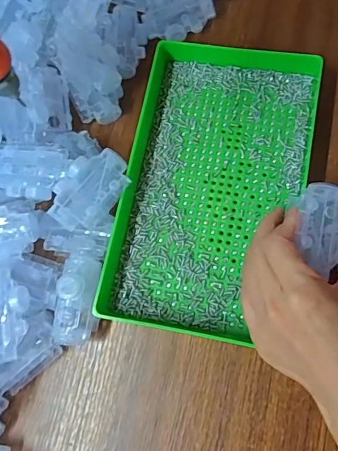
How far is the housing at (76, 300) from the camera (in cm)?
33.1
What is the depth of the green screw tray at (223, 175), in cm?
35.9
